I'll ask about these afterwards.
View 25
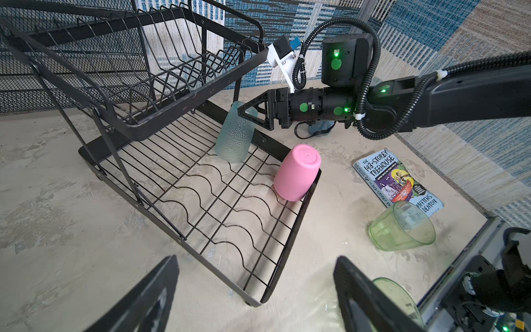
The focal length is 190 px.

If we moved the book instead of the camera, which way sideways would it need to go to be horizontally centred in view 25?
left
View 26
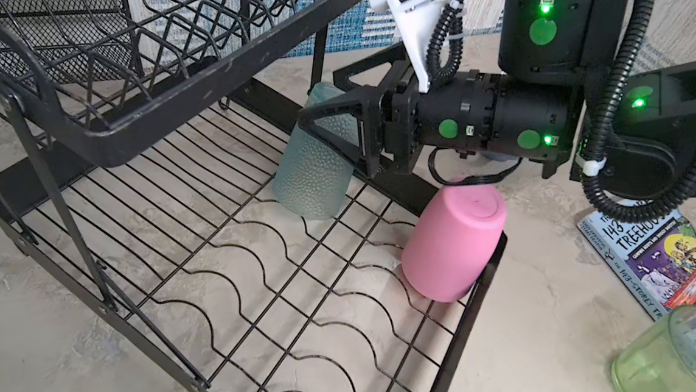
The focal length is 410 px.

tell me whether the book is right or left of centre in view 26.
right
